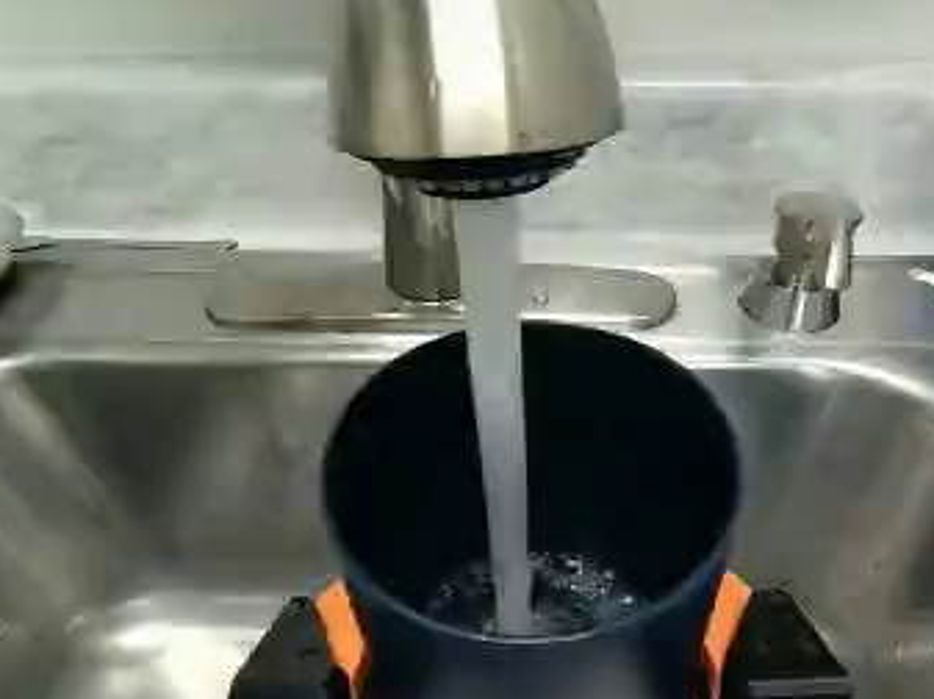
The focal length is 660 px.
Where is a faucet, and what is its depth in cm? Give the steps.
Location: (478, 87)
Opposite edges: (336, 27), (602, 27)
Size in pixels = 602 - 336 = 266 px
Actual size ≈ 4.4 cm
Depth = focal length × actual size / size in pixels = 660 × 4.4 / 266 = 10.9 cm
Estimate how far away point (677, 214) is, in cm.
41.6
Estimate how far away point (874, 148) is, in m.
0.388
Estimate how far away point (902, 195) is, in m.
0.404
